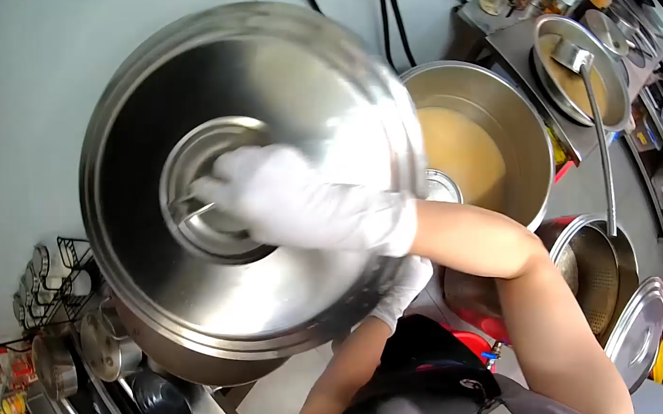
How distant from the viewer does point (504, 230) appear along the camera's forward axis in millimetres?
241

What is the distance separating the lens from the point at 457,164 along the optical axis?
77.3 centimetres

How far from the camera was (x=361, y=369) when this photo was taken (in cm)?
34.8

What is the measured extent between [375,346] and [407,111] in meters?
0.319

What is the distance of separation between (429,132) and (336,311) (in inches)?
26.63

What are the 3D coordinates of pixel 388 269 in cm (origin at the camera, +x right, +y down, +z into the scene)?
(6.6, 7.2, 32.9)

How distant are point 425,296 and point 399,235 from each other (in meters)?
1.233

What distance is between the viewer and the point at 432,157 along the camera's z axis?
2.686 feet

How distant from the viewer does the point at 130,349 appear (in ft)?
1.803

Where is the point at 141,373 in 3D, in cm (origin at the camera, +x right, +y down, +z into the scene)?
(-52.2, 43.0, 56.8)

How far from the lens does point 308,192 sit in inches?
9.57

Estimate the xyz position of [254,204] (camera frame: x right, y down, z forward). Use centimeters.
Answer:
(-5.9, -0.2, 21.9)

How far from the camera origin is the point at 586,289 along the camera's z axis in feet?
2.149

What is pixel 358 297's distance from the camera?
0.319 meters

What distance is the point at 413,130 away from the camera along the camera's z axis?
0.322 meters
